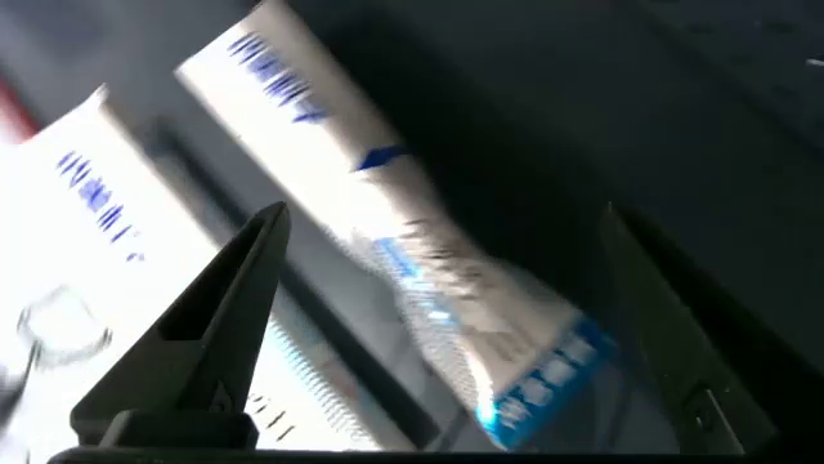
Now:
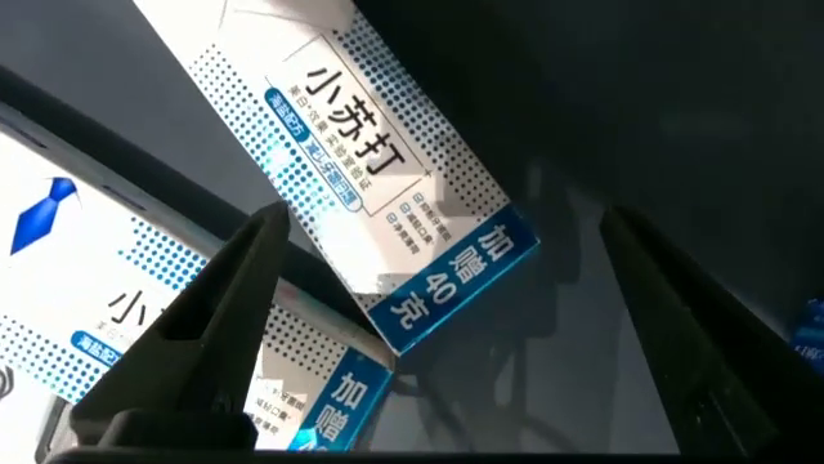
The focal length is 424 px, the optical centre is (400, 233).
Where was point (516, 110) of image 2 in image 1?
[561, 279]
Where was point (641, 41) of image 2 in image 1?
[690, 241]
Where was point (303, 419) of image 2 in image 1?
out of view
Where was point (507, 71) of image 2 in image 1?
[561, 244]
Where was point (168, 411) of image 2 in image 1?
on the gripper
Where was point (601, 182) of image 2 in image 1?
[626, 360]
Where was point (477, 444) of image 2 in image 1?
out of view
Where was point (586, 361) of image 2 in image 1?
out of view
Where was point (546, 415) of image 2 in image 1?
out of view
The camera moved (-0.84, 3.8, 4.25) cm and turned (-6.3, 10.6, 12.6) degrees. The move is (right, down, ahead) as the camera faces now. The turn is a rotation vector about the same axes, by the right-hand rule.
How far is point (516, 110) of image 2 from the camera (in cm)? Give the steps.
Same point in image 1: (561, 279)
Lens distortion: small
With the camera's turn undone = (561, 279) rotated by (6.3, -10.6, -12.6) degrees = (477, 205)
Shift in y = 205 - 110 = 95 px
Pixels from centre = 205 - 233 = -28 px
Depth = (focal length * move down - pixels from centre * move ahead) / shift = (424 * 3.8 - (-28) * 4.25) / 95 = (1611.2 - (-119)) / 95 = 1730.2 / 95 = 18.2 cm
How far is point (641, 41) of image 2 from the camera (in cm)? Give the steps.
Same point in image 1: (690, 241)
Lens distortion: small
With the camera's turn undone = (690, 241) rotated by (6.3, -10.6, -12.6) degrees = (580, 146)
Shift in y = 146 - 41 = 105 px
Pixels from centre = 146 - 233 = -87 px
Depth = (focal length * move down - pixels from centre * move ahead) / shift = (424 * 3.8 - (-87) * 4.25) / 105 = (1611.2 - (-369.75)) / 105 = 1980.95 / 105 = 18.9 cm
